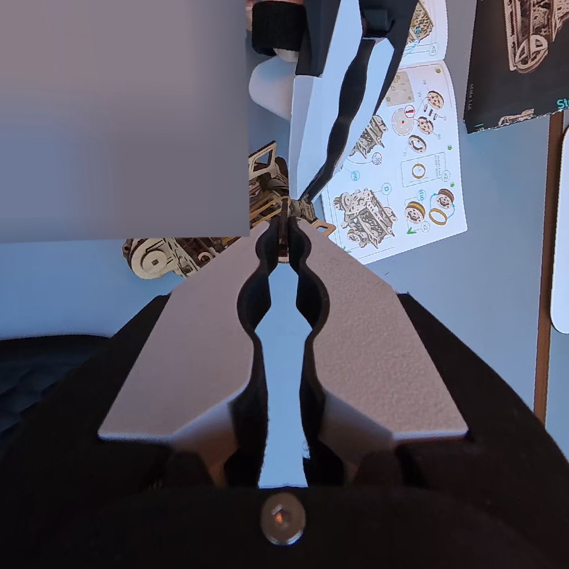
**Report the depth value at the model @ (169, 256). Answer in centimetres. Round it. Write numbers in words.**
twenty-two centimetres

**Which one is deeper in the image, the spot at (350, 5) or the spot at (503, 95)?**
the spot at (503, 95)

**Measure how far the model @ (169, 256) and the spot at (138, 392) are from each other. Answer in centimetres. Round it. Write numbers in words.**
fifteen centimetres

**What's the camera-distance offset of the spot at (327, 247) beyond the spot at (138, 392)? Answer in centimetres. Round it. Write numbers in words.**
four centimetres

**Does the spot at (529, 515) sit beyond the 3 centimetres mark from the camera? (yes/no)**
yes

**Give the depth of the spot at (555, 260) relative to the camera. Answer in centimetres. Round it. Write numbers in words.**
thirty-nine centimetres

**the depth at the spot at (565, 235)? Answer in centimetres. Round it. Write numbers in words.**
thirty-nine centimetres

